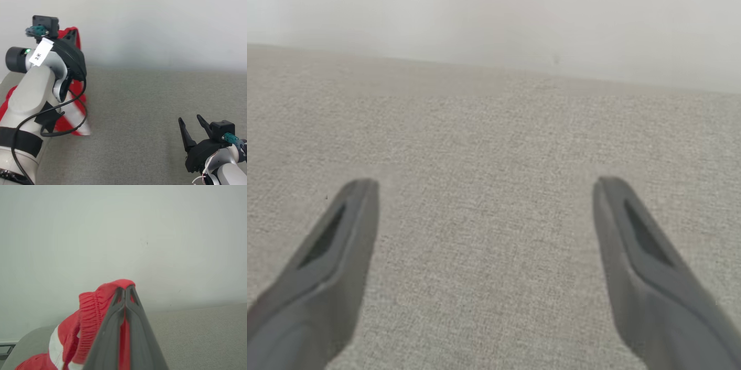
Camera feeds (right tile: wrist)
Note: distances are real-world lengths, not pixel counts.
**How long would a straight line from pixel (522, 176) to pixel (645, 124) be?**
10.0 cm

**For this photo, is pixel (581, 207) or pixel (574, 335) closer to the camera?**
pixel (574, 335)

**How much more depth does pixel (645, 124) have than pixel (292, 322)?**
27.3 cm

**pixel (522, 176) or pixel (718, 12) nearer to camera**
pixel (522, 176)

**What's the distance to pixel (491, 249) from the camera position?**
26.7 cm

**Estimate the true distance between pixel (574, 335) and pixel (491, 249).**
5.9 cm

